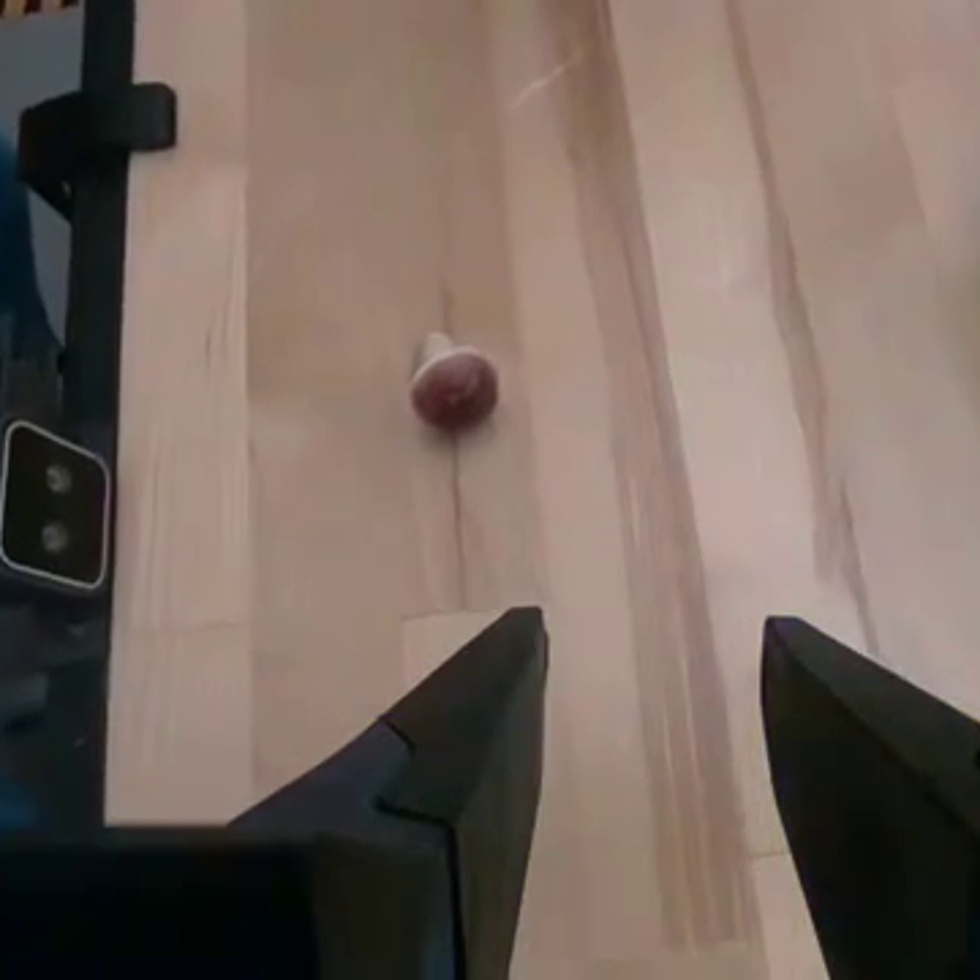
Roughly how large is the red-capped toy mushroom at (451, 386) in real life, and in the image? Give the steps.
True size ≈ 2.7 cm
Endpoints: (415, 370), (494, 406)
Apparent size = sqrt((494 - 415)^2 + (406 - 370)^2) = 87 px
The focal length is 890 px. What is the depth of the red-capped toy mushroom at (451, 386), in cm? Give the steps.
Depth = focal length * true size / apparent size = 890 * 2.7 / 87 = 27.6 cm
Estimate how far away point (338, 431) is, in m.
0.28
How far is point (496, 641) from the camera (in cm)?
9.4
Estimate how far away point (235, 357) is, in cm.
29.4
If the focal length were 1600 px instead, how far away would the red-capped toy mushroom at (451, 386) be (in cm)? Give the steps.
Depth = focal length * true size / apparent size = 1600 * 2.7 / 87 = 49.7 cm
